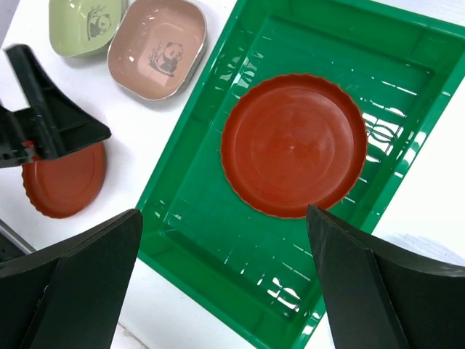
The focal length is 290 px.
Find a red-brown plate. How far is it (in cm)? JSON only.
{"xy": [293, 144], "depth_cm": 35.1}
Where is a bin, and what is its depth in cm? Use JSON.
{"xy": [211, 241], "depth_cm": 38.5}
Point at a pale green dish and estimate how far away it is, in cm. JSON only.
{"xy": [85, 29], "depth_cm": 48.2}
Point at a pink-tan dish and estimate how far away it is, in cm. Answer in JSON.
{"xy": [157, 59], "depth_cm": 43.1}
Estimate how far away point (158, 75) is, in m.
0.429
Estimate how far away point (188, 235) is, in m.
0.396
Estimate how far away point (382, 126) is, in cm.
32.5
